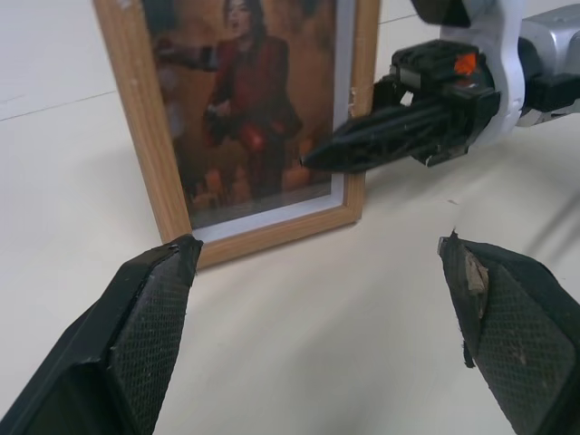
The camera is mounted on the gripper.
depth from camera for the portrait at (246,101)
16 cm
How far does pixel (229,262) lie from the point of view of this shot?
19 cm
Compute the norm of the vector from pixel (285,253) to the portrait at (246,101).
8 cm
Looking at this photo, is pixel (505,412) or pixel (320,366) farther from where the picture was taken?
Pixel (320,366)
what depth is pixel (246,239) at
19 cm
